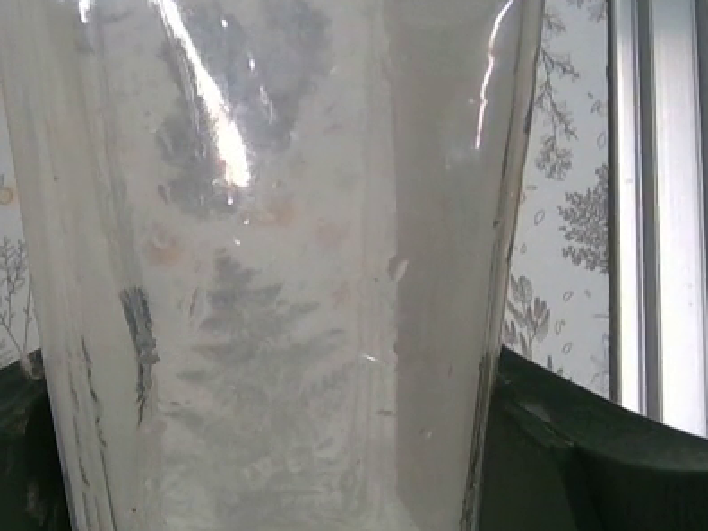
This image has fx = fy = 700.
Find the distance between pixel column 560, row 160 and the camera.
=> ~361mm
Is the camera more than 900mm away from pixel column 538, row 253?
=> No
Checking: how far is pixel column 701, row 300 from my camera right now?
=> ~354mm
depth of pixel column 529, row 305
=> ~351mm
From the camera, how far is pixel column 529, row 70?
=> ~360mm
Can you tell how far pixel column 678, row 121 is from the camera?
=> ~366mm
What is the depth value of pixel column 558, row 194?
=> ~359mm
